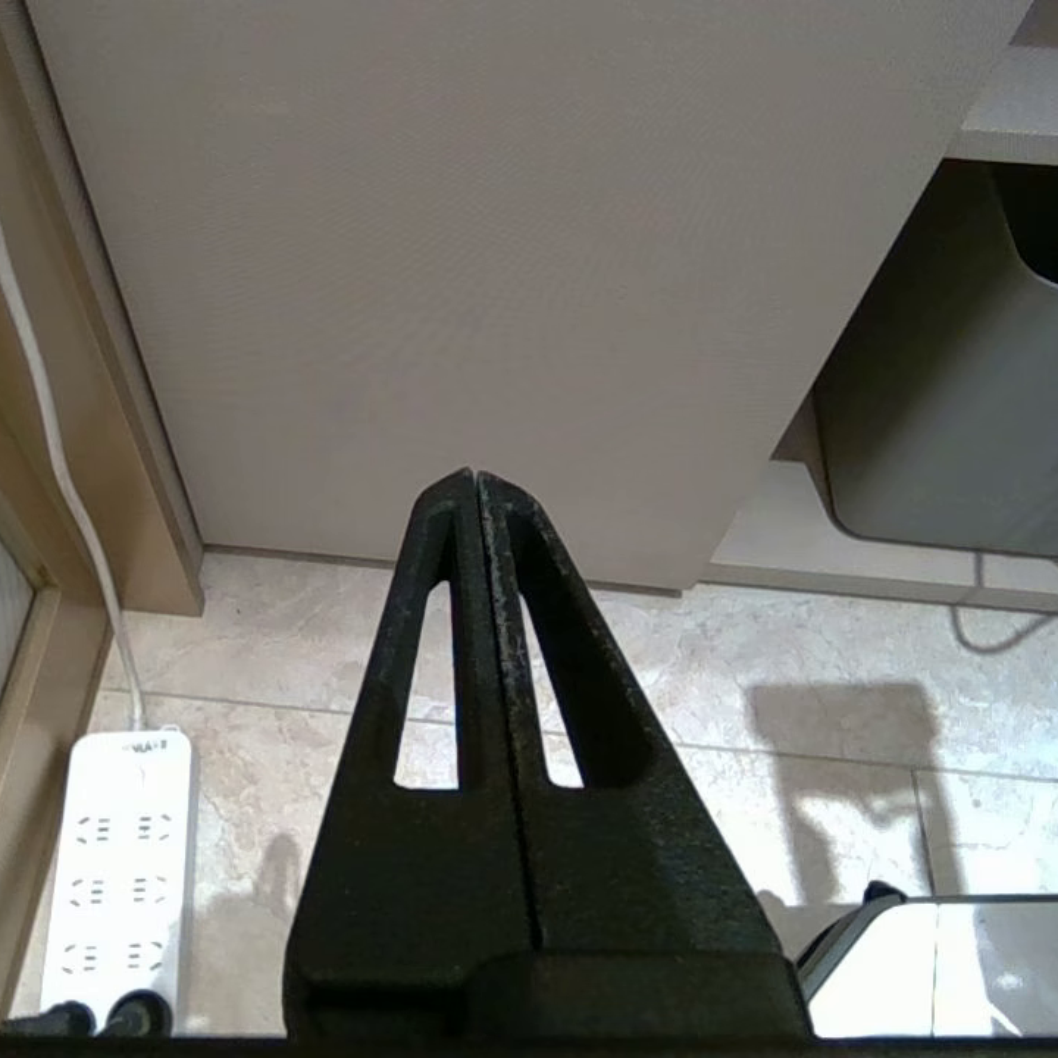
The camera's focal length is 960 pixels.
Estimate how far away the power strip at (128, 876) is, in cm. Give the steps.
True size: about 9.4 cm
Opposite edges: (55, 872), (188, 881)
Size in the image = sqrt((188 - 55)^2 + (881 - 872)^2) = 133 px
Distance = focal length * true size / size in the image = 960 * 9.4 / 133 = 67.8 cm
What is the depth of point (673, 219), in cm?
47.2
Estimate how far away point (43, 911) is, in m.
0.681
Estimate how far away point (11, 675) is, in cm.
65.8
